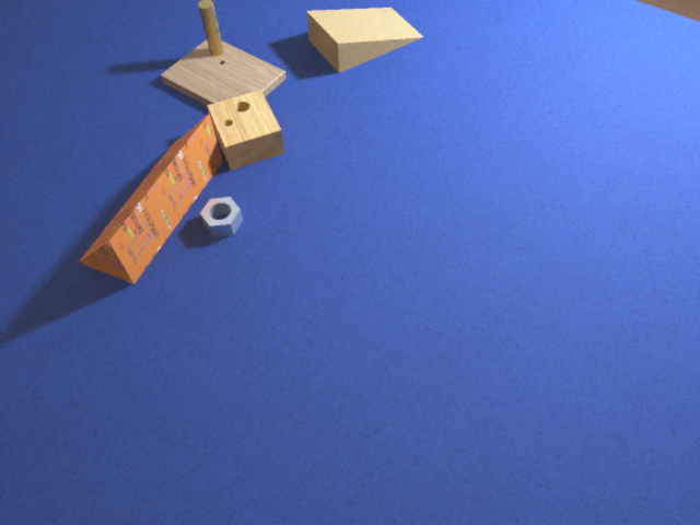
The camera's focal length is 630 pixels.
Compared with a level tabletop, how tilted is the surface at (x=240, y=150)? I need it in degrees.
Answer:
90 degrees
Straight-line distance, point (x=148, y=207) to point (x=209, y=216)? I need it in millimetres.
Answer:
58 mm
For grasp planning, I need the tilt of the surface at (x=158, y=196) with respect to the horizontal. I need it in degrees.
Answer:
90 degrees
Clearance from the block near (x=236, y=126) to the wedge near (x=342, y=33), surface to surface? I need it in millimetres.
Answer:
101 mm
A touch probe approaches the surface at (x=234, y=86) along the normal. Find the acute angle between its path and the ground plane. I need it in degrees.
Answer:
90 degrees
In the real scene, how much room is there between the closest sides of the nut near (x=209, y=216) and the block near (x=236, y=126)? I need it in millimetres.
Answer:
49 mm
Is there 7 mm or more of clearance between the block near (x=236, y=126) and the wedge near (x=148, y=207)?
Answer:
no
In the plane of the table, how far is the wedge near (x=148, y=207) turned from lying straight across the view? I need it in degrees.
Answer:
67 degrees
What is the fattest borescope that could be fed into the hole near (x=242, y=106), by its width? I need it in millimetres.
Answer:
15 mm
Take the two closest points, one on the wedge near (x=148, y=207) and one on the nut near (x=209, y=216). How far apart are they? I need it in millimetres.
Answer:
23 mm
